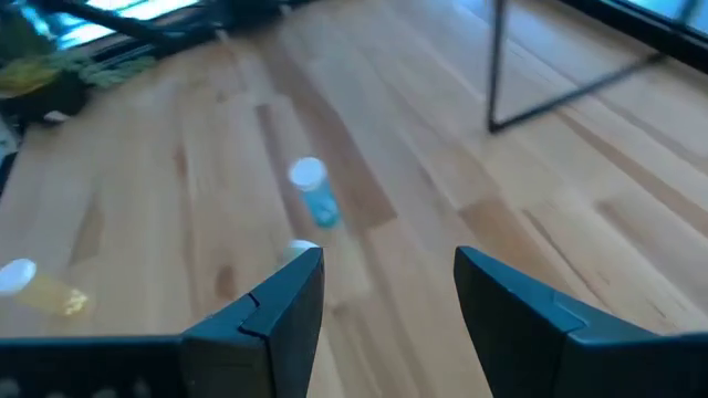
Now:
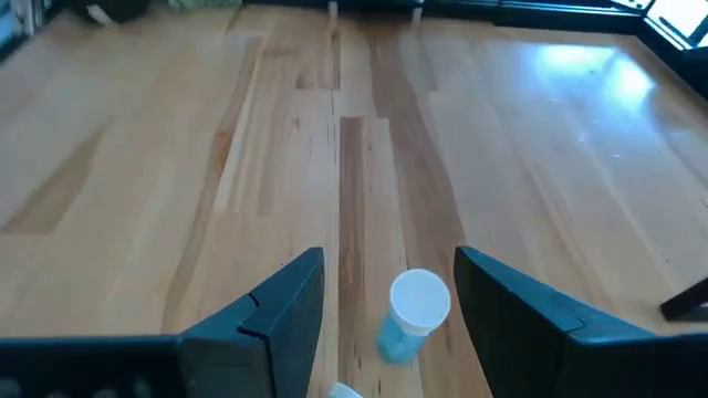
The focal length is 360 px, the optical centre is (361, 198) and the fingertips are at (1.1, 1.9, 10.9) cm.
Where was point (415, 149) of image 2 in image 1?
[310, 105]
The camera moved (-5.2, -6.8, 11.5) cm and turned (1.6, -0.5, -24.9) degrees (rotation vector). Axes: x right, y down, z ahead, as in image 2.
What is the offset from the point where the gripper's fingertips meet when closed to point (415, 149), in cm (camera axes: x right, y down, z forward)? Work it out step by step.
Match in image 1: (310, 105)
Lens distortion: small
Corrected for the turn = (310, 105) rotated by (-1.6, 0.5, 24.9) degrees = (355, 103)
Disparity in x = 355 − 415 = -60 px
Pixels from centre = 355 − 361 = -6 px
Depth = (focal length × move right − pixels from centre × move ahead) / disparity = (360 × (-5.2) − (-6) × 11.5) / (-60) = (-1872 − (-69)) / (-60) = -1803 / (-60) = 30.1 cm
Right of the camera = (x − centre x) × depth / focal length = (415 − 361) × 30.1 / 360 = 4.5 cm
Down from the camera = (y − centre y) × depth / focal length = (149 − 198) × 30.1 / 360 = -4.1 cm
Offset = (right, down, depth) − fingertips = (4.5, -4.1, 30.1) − (1.1, 1.9, 10.9) = (3.4, -6.0, 19.2) cm
Between the fingers? no
